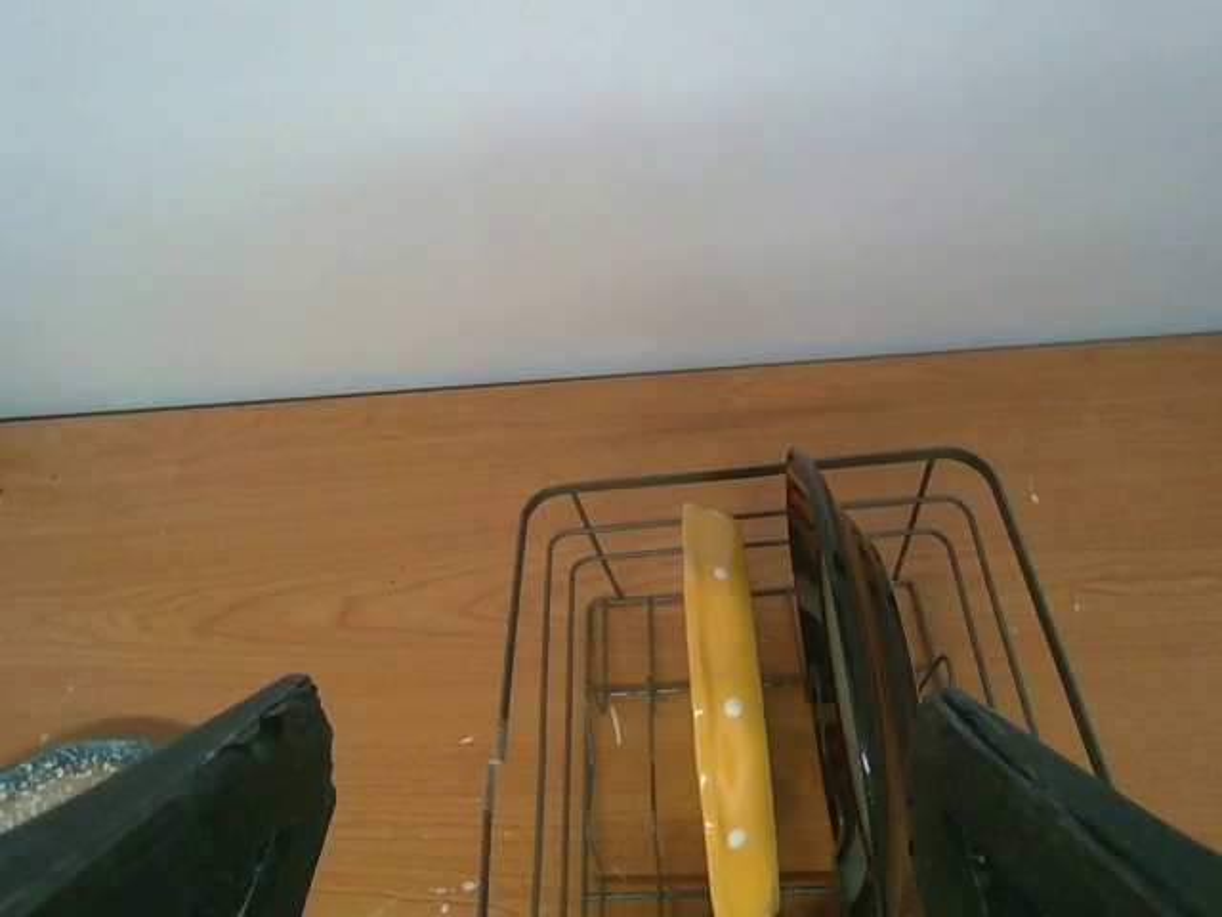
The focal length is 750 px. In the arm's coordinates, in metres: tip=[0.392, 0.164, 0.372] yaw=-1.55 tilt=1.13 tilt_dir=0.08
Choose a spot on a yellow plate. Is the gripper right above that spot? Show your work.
Yellow plate: at (726, 726)
Going straight down, the gripper lands: below the picture
Offset right in the picture ≈ 0.013 m
Offset up in the picture ≈ 0.051 m
Picture right, in the arm's axes = (cos(yaw), sin(yaw)) = (cos(-1.55), sin(-1.55)) = (0.021, -1.000)
Picture up, in the arm's axes = (-sin(yaw), cos(yaw)) = (1.000, 0.021)
Move = offset right · picture right + offset up · picture up = 0.013 · (0.021, -1.000) + 0.051 · (1.000, 0.021) = (0.051, -0.012) m
New position = tip + move = (0.392, 0.164) + (0.051, -0.012) = (0.443, 0.152) m
Length of the move = √(0.051² + (-0.012)²) = 0.052 m
Lined up (within 0.02 m)? 0.052 ≥ 0.02, so no
